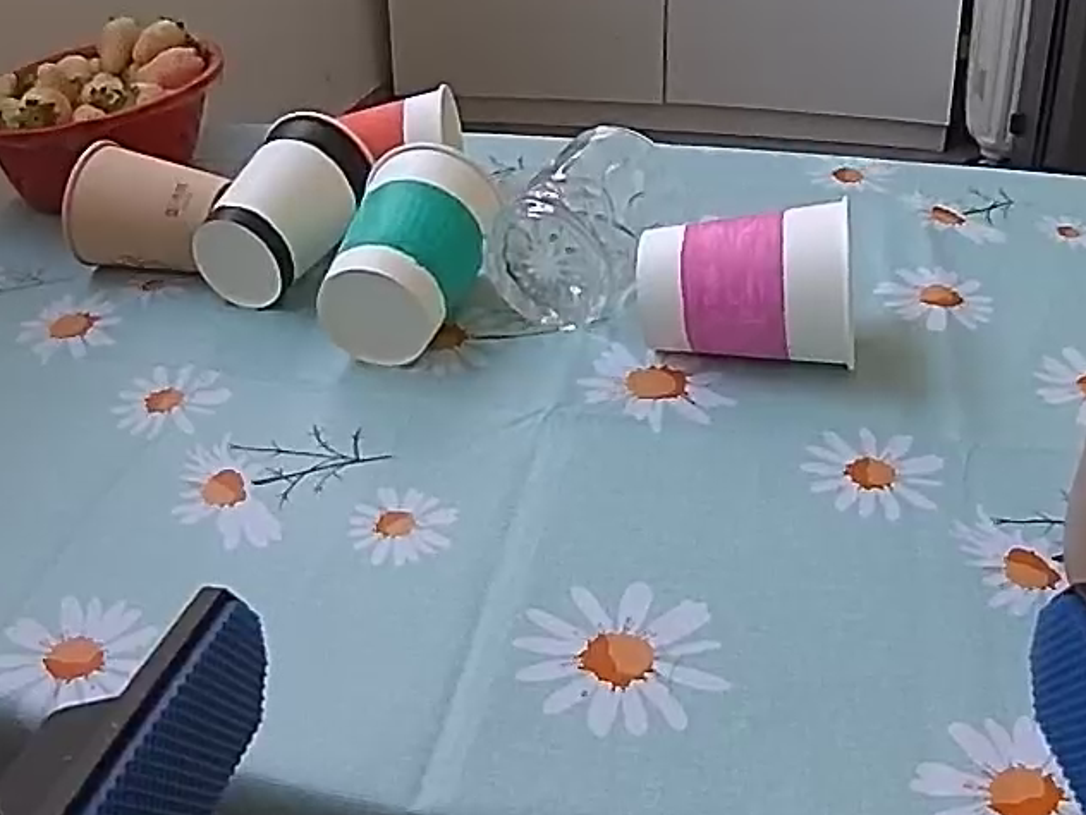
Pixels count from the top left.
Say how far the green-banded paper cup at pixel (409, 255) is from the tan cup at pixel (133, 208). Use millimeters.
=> 181 millimeters.
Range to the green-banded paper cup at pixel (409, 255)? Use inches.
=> 17.9 inches.
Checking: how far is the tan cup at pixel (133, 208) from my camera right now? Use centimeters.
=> 51.3 centimeters.
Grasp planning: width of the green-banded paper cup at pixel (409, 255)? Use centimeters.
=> 6.2 centimeters.
